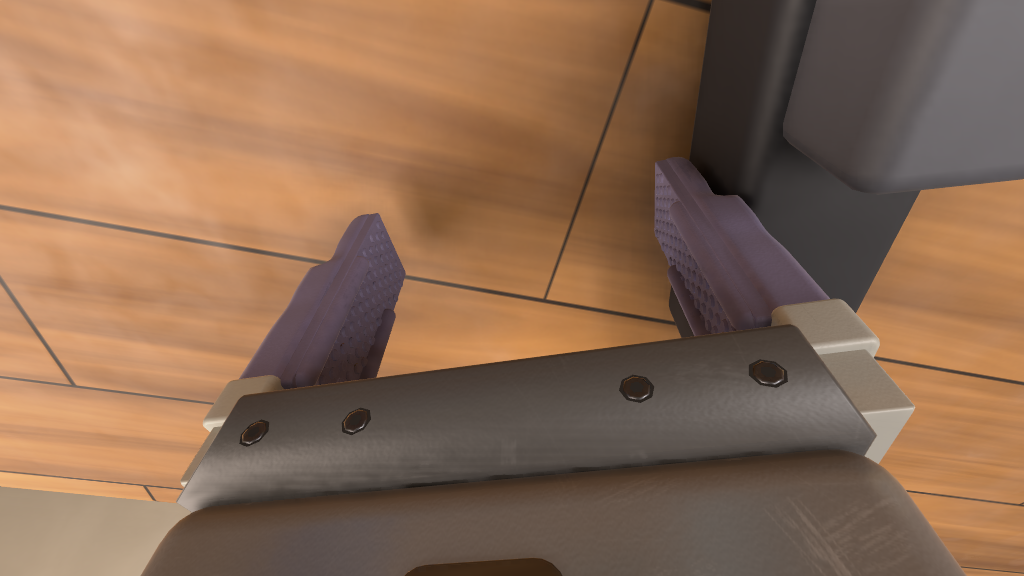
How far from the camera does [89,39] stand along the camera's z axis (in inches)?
5.08

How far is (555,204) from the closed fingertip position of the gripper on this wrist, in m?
0.021

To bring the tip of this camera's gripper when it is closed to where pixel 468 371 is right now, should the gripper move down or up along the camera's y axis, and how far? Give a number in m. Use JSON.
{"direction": "down", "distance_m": 0.037}

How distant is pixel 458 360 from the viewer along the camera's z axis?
222mm

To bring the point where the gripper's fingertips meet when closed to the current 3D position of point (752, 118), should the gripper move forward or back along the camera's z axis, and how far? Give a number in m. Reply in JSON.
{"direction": "back", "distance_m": 0.049}

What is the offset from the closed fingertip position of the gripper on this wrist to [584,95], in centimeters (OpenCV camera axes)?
(2.1, -4.0, -1.3)

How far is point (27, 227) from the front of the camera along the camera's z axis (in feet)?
0.563

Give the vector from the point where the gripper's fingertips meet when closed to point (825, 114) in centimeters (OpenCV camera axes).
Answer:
(6.1, -1.1, -6.7)

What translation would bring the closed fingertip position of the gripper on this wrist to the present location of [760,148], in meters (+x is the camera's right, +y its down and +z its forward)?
(0.059, -0.011, -0.047)

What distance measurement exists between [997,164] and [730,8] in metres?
0.067

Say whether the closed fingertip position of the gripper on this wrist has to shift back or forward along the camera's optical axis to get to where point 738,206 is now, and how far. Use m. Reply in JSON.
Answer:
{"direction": "back", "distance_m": 0.045}

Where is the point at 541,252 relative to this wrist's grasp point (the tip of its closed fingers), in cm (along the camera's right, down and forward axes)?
(1.0, 0.9, 2.6)

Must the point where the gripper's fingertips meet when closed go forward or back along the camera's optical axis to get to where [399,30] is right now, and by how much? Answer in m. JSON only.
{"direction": "back", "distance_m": 0.025}

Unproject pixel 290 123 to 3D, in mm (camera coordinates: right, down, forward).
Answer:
(-76, -56, 145)

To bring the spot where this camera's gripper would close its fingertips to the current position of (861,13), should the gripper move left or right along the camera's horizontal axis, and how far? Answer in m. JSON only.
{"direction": "right", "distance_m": 0.059}

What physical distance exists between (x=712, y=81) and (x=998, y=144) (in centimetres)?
6.6

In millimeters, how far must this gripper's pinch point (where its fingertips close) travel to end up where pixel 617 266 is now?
55

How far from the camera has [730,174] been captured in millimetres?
116

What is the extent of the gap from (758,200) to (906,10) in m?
0.052

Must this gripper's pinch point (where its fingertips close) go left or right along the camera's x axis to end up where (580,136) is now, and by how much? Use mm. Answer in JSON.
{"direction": "right", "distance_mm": 21}
